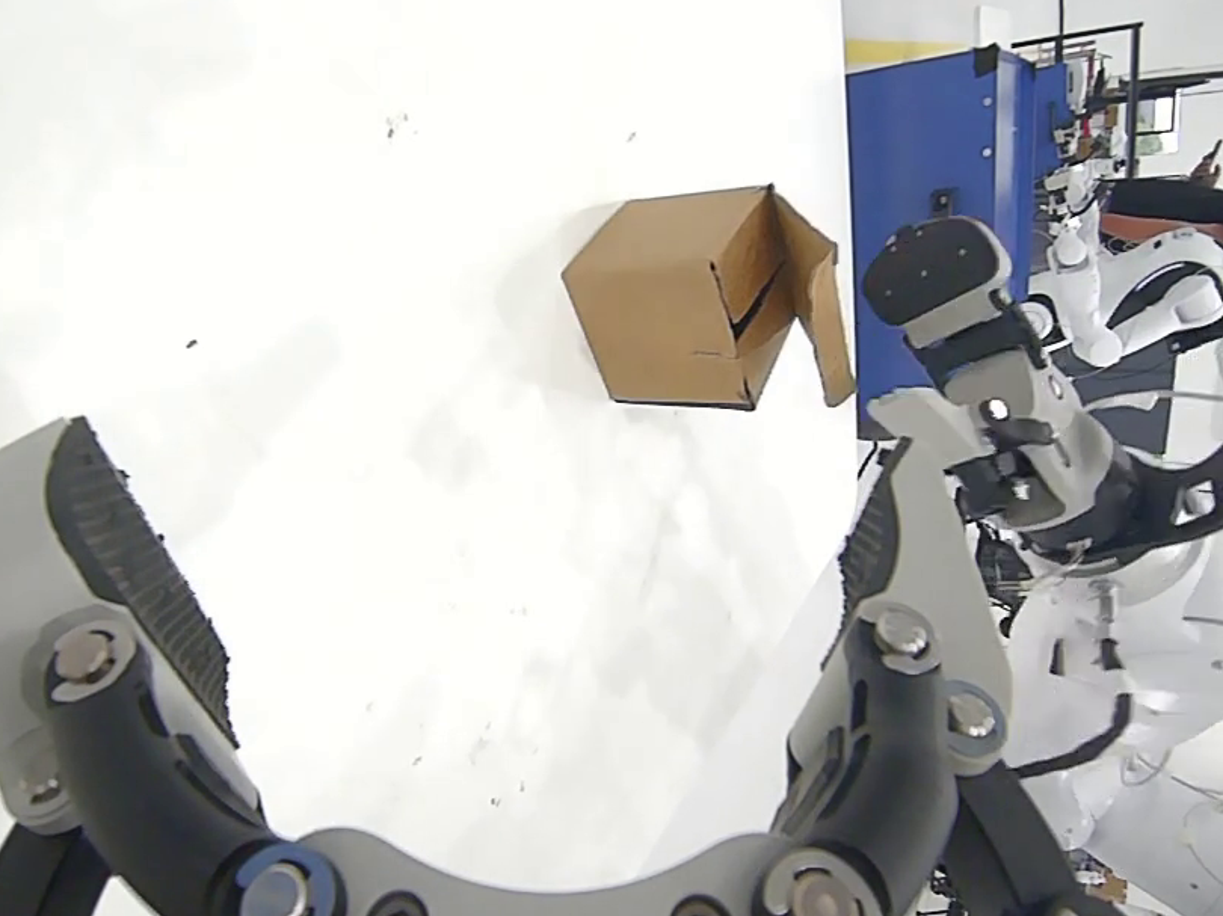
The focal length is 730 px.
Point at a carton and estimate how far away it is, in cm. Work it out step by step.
Position in the image: (668, 305)
Edges: (692, 194), (717, 408)
Size in pixels = sqrt((717 - 692)**2 + (408 - 194)**2) = 215 px
Actual size ~ 10.6 cm
Depth = focal length * actual size / size in pixels = 730 * 10.6 / 215 = 36.0 cm
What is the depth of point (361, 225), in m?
0.257
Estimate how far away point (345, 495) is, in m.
0.260
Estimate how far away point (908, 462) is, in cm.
11.2
